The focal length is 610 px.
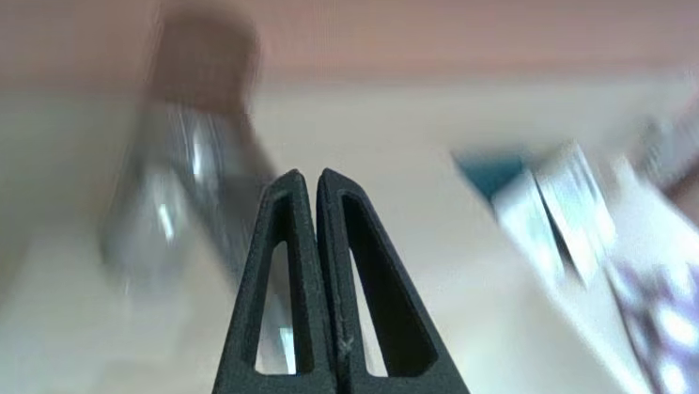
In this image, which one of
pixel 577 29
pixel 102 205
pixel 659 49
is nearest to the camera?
pixel 102 205

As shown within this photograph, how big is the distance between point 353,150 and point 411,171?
66 mm

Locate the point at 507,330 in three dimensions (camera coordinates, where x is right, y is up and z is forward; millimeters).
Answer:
(122, -106, 500)

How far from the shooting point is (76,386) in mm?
296

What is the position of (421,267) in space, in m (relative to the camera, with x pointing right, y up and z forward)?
(0.050, -0.053, 0.459)

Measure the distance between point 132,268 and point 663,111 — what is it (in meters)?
0.64

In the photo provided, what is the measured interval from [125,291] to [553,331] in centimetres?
32.1

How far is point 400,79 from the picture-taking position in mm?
472

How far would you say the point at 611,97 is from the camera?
663mm

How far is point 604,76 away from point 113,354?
20.77 inches

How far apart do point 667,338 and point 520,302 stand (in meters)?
0.16

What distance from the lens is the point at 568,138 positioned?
678 millimetres

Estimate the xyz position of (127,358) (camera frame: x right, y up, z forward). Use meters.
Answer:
(-0.123, -0.090, 0.319)

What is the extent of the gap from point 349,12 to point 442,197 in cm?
19.4

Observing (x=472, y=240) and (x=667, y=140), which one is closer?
(x=472, y=240)

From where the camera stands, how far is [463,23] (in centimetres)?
46.6

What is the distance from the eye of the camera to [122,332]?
32.8cm

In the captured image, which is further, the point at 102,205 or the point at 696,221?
the point at 696,221

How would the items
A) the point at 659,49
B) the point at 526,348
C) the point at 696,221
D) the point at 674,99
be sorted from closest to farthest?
the point at 526,348 < the point at 659,49 < the point at 674,99 < the point at 696,221

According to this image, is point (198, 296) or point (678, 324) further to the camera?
point (678, 324)

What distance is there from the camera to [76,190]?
14.14 inches

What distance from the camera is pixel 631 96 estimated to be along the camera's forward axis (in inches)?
27.10

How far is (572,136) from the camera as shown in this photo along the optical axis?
0.68m
